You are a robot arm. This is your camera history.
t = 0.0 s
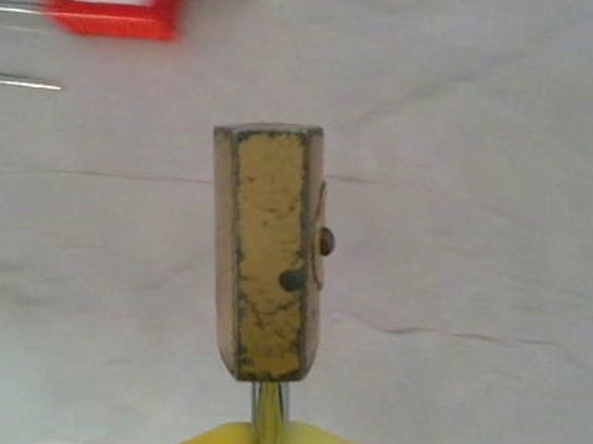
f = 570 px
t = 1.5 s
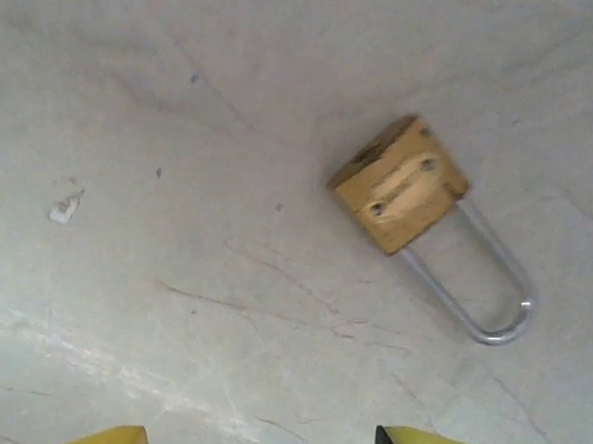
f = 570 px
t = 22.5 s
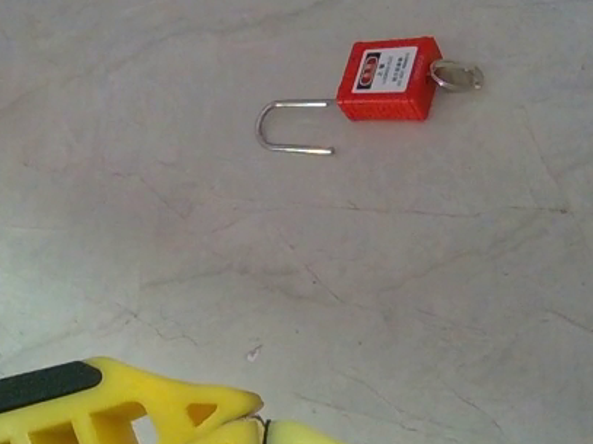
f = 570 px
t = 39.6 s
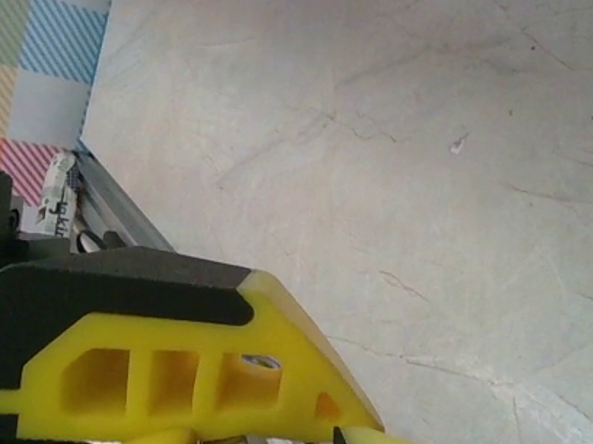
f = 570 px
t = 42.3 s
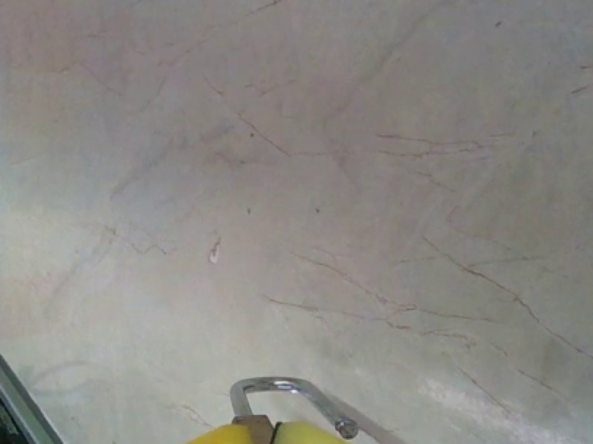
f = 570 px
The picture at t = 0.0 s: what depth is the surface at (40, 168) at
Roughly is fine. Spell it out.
twenty-one centimetres

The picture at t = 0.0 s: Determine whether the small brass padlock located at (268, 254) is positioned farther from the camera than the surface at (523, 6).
no

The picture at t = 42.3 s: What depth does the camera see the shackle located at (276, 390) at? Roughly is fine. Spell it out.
twenty centimetres

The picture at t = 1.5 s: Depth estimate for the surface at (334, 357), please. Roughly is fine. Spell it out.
seventeen centimetres

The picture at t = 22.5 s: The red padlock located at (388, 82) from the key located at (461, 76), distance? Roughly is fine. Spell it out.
four centimetres

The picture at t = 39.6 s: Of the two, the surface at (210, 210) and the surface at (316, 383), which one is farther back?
the surface at (210, 210)

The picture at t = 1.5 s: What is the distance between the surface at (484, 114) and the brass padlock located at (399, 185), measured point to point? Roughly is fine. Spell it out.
four centimetres

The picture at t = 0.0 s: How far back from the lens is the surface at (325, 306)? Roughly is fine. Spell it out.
twenty centimetres

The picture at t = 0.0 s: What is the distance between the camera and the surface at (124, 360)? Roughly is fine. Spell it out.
twenty centimetres

